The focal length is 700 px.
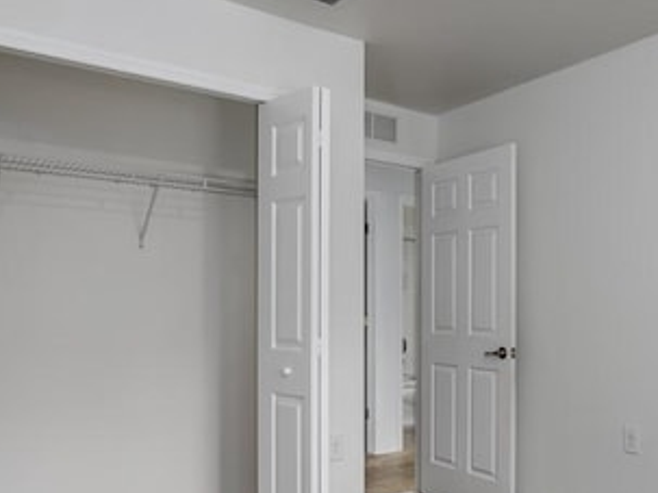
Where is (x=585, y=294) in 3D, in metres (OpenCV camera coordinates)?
(1.37, 0.25, 3.58)

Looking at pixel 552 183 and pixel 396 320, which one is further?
pixel 396 320

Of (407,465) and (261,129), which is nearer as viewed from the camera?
(261,129)

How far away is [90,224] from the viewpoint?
145 inches

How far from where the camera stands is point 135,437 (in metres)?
3.67

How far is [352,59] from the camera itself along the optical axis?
143 inches

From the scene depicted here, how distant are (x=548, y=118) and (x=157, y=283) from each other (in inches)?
90.5

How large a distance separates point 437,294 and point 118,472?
82.6 inches

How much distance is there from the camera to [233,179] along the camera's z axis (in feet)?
13.3

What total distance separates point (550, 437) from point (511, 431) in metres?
0.22

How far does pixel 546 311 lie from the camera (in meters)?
3.82

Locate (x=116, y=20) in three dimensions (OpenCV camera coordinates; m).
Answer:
(-0.81, -0.87, 3.06)

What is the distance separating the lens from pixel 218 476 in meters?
3.84

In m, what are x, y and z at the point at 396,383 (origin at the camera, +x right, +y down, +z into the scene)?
(0.61, 1.24, 6.23)

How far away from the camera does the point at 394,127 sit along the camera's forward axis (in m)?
4.60

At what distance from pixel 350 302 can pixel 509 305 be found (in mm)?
1018

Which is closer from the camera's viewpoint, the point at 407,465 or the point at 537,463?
the point at 537,463

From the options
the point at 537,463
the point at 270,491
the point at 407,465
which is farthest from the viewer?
the point at 407,465

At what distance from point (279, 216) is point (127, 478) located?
5.11 feet

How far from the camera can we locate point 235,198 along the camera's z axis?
4.05 metres

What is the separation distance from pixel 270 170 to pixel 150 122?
891 millimetres

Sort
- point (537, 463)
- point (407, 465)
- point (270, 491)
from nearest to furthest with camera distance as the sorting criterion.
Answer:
1. point (270, 491)
2. point (537, 463)
3. point (407, 465)

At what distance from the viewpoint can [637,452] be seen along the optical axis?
10.5 feet
